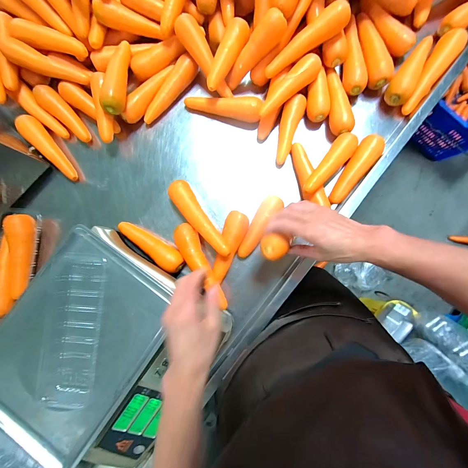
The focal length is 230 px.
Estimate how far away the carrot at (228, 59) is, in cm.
48.4
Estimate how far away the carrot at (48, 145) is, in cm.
52.1
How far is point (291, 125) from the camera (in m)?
0.474
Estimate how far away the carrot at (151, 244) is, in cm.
49.4
